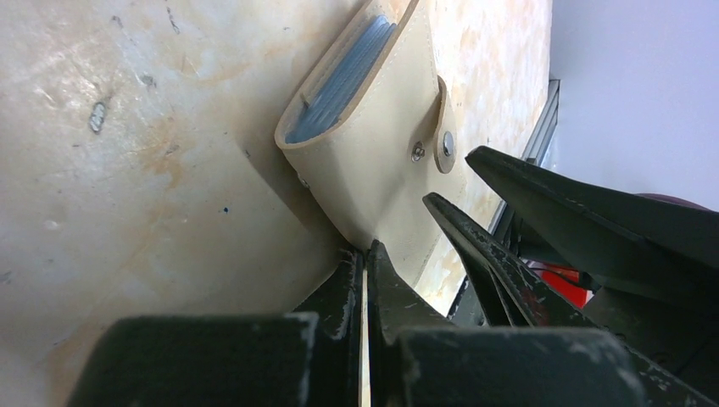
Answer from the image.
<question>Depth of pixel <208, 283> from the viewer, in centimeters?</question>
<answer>About 9.8 centimeters</answer>
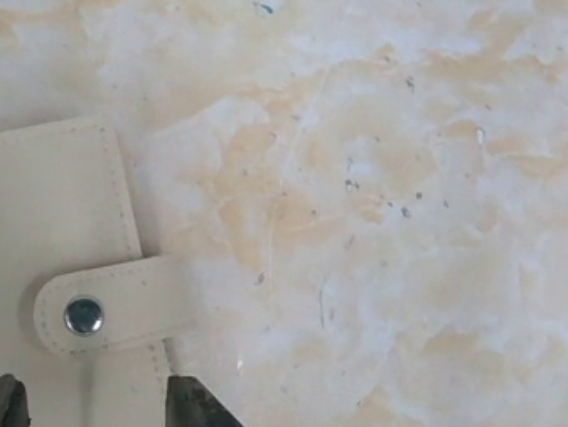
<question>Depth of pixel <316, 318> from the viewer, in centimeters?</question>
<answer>About 23.0 centimeters</answer>
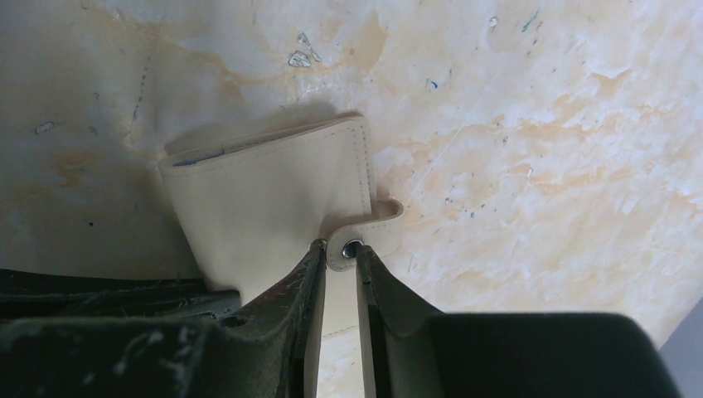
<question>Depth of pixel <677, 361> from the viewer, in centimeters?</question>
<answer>About 42.3 centimeters</answer>
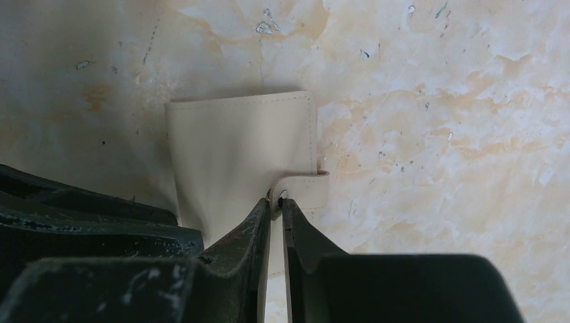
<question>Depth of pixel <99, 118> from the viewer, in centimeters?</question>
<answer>About 14.0 centimeters</answer>
